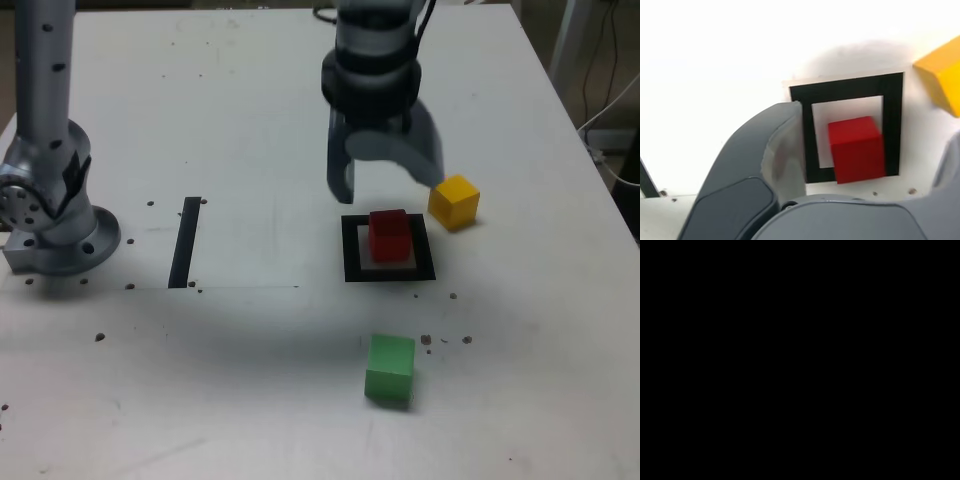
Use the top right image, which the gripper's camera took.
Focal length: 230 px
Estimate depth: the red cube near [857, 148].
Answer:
17.7 centimetres from the camera.
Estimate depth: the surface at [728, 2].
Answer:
17.6 centimetres from the camera.
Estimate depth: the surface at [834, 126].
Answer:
20.3 centimetres from the camera.
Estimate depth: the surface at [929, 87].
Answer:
18.4 centimetres from the camera.
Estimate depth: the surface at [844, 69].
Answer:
19.2 centimetres from the camera.
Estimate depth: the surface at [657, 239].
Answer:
28.9 centimetres from the camera.
